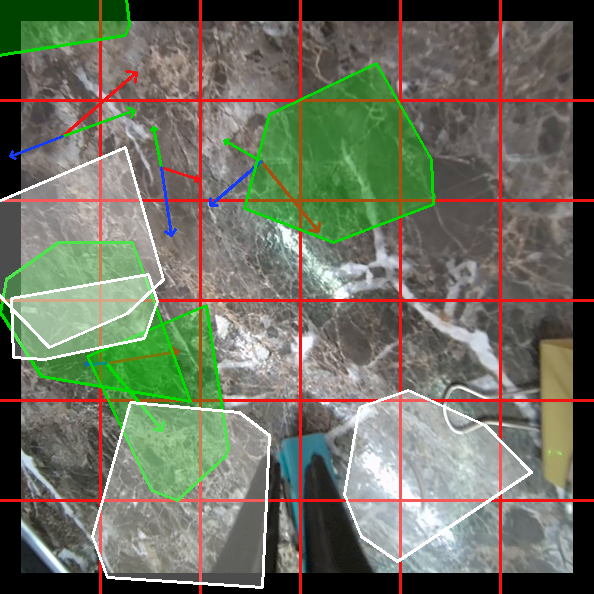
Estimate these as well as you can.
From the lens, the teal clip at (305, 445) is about 13.9 centimeters away.
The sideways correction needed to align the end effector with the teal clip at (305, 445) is 0.6 centimeters right.
